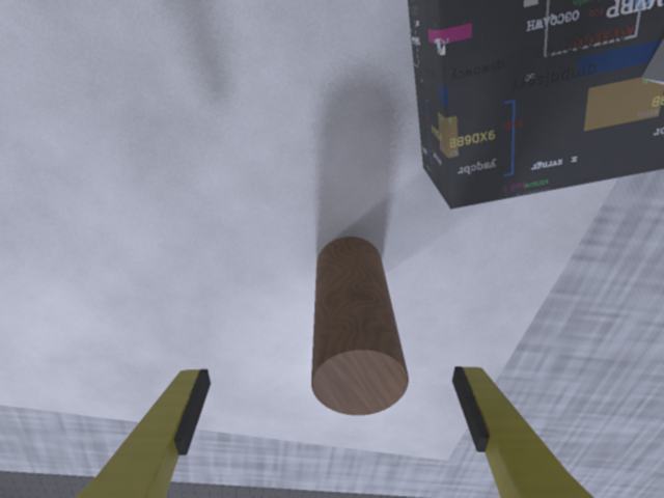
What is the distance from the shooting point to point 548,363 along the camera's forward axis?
0.708ft

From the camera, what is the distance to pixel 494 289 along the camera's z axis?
0.190m

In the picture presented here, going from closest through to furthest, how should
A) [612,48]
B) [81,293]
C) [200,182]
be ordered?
[612,48], [200,182], [81,293]

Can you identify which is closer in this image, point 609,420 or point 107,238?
point 107,238

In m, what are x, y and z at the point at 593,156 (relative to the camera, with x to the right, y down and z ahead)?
(0.076, -0.027, 0.114)

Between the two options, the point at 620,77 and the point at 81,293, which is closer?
the point at 620,77

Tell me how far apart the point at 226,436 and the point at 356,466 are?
8.8 cm

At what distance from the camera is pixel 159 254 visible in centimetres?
17.8

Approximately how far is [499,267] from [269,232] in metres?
0.108

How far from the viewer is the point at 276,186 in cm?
16.3

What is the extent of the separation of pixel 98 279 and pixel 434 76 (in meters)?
0.170

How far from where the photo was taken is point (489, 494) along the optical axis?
0.281 meters

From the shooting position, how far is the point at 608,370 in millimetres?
219

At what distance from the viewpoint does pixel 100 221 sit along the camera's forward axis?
0.557ft

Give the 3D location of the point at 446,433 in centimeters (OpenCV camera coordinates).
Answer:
(7.2, 11.5, 24.5)

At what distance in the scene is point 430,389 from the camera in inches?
8.86

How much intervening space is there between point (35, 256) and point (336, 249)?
13.7 centimetres

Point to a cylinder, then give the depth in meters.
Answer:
[355,332], 0.120 meters
